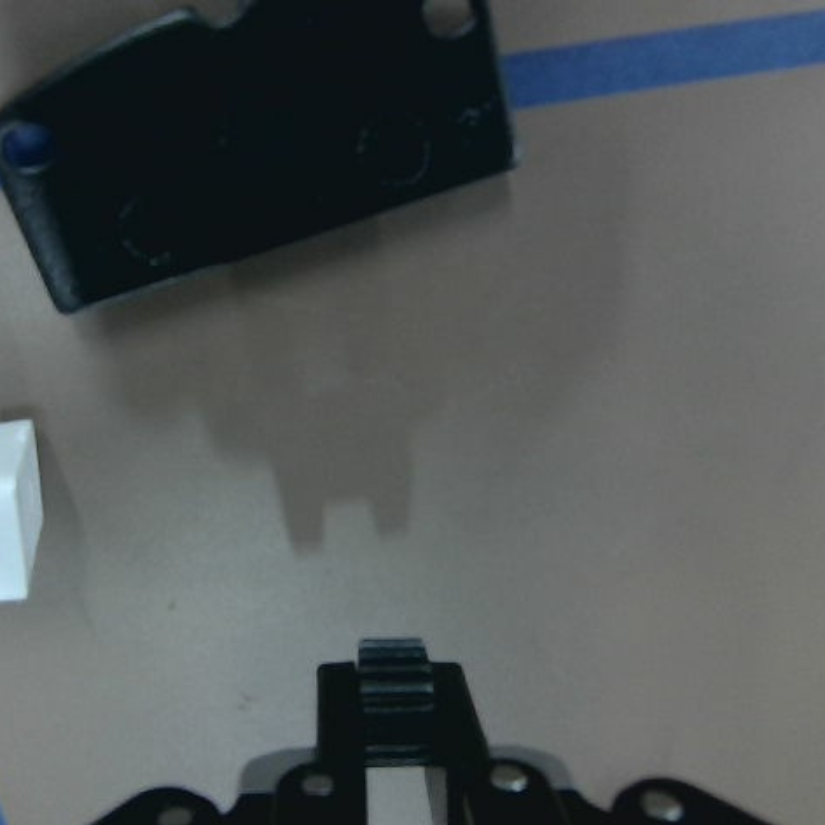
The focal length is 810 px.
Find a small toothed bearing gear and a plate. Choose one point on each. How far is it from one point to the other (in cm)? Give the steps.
Small toothed bearing gear: pixel (395, 675), depth ~ 14.8 cm
Plate: pixel (268, 149), depth ~ 13.9 cm
Gap in the image plane ~ 9.6 cm
Depth gap = 14.8 - 13.9 = 0.9 cm
Distance = sqrt(gap in the image plane**2 + depth gap**2) = sqrt(9.6**2 + 0.9**2) = 9.6 cm
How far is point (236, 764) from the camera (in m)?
0.203
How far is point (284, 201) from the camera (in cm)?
14.3
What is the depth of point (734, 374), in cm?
18.4
